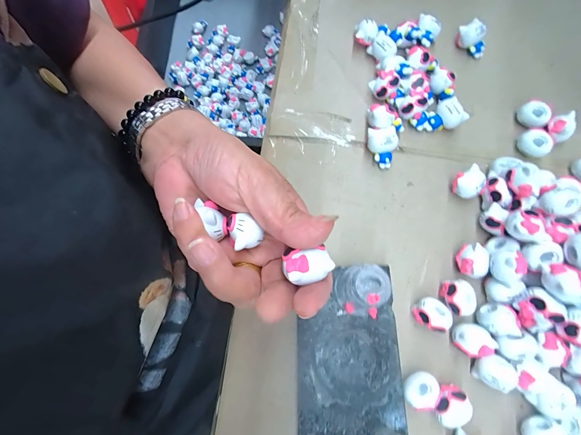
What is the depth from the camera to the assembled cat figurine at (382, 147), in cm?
26.1
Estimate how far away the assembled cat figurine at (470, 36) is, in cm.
29.9
